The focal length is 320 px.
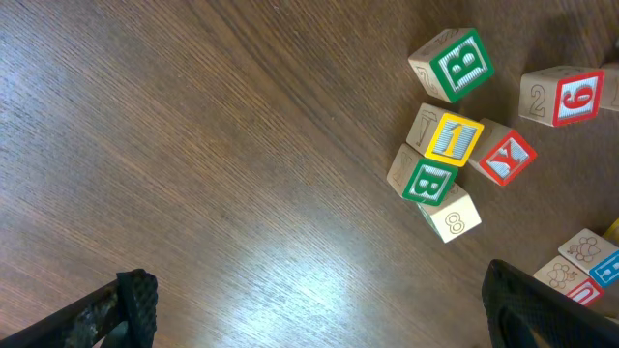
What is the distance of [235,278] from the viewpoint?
0.847 ft

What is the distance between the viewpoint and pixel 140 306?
81mm

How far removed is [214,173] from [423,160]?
14.0 centimetres

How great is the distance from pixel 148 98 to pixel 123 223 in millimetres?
97

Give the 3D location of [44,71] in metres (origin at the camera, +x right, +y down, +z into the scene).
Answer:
(-0.155, -0.061, 0.182)

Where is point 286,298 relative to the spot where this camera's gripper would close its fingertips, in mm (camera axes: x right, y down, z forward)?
(-19, 74, 177)

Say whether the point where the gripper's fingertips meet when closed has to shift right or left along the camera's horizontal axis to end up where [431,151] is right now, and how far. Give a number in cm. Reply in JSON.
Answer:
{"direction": "right", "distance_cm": 7.7}

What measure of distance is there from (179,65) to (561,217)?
32.3 cm

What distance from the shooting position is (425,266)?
0.27m

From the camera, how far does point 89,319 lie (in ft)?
0.22

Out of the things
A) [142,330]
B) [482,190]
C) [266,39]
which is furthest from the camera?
[482,190]

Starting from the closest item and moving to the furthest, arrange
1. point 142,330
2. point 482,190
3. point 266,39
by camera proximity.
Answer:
point 142,330 < point 266,39 < point 482,190

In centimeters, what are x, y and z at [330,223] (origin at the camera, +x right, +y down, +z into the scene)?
(1.6, 3.8, 24.5)

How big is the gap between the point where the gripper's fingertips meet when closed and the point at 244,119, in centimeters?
13.7

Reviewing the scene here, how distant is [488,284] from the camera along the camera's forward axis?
0.276ft

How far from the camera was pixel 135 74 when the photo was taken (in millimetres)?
188

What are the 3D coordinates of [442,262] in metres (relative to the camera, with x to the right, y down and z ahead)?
(0.116, 0.077, 0.274)

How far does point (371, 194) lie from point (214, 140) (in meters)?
0.12

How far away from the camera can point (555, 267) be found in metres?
0.28

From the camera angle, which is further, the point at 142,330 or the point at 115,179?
the point at 115,179

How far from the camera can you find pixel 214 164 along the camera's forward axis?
0.22m

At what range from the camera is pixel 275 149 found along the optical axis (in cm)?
21.6

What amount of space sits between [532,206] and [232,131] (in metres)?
0.25

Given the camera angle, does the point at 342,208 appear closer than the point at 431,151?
No

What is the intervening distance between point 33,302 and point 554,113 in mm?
402

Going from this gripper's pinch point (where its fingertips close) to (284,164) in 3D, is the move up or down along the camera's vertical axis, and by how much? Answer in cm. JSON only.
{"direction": "up", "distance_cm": 4.1}

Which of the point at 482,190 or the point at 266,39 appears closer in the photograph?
the point at 266,39
